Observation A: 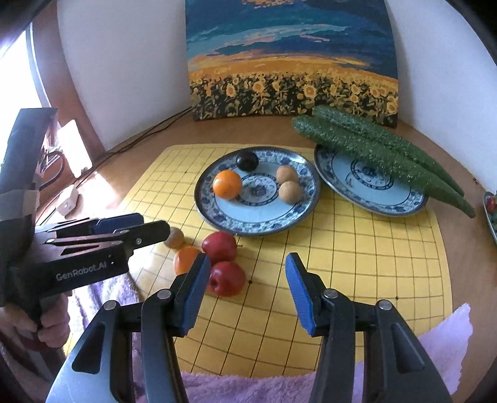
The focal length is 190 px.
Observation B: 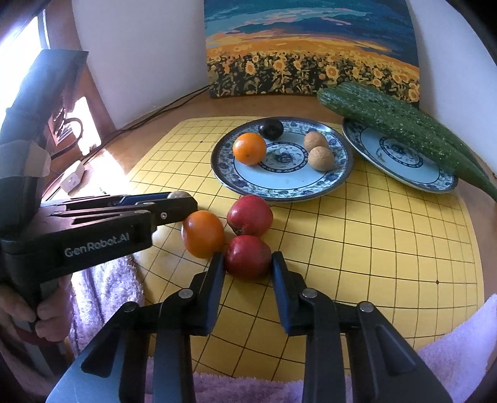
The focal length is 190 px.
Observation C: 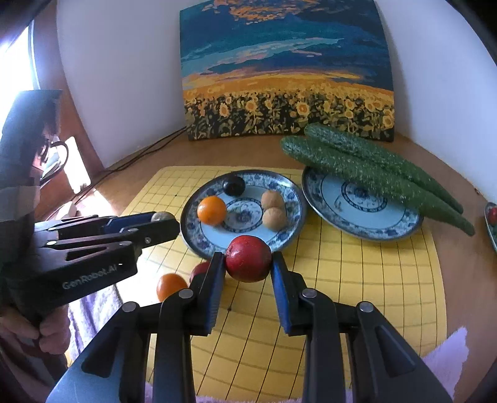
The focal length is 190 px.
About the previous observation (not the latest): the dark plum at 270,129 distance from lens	20.4 cm
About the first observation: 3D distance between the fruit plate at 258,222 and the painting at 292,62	34.9 cm
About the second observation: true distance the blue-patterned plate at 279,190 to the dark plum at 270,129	8.3 cm
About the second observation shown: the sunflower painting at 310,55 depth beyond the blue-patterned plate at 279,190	11.5 cm
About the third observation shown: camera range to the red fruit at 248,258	10.4 cm
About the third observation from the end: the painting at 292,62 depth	30.8 cm
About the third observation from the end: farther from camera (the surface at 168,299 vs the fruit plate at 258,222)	The fruit plate at 258,222
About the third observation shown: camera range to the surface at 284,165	30.4 cm
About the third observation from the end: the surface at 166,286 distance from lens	16.6 cm
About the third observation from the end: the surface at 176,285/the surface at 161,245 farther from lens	The surface at 161,245
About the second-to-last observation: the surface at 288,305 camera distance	7.1 cm
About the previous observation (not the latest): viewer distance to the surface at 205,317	6.6 cm
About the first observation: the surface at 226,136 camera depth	34.7 cm
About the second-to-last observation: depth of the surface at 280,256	10.9 cm
